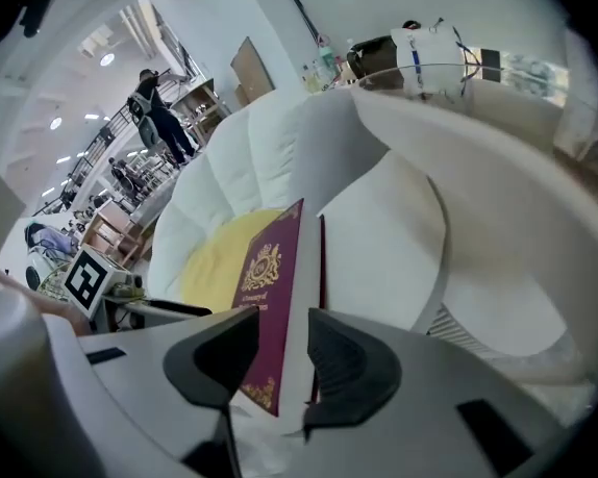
Is distance camera to pixel <379, 211> smaller than 9 inches? Reply YES or NO.
Answer:
YES
Is distance camera to pixel <253, 272> smaller than 3 inches? Reply YES or NO.
Answer:
NO
Is distance camera to pixel <399, 270> smaller than 7 inches? Reply YES or NO.
Answer:
YES
Is distance camera to pixel <238, 193> smaller than 40 inches? Reply YES or NO.
Answer:
YES
Is distance camera to pixel <420, 231> smaller than 3 inches? Reply YES or NO.
Answer:
NO
Is distance camera to pixel <399, 266> smaller than 8.3 inches? Reply YES or NO.
Answer:
YES
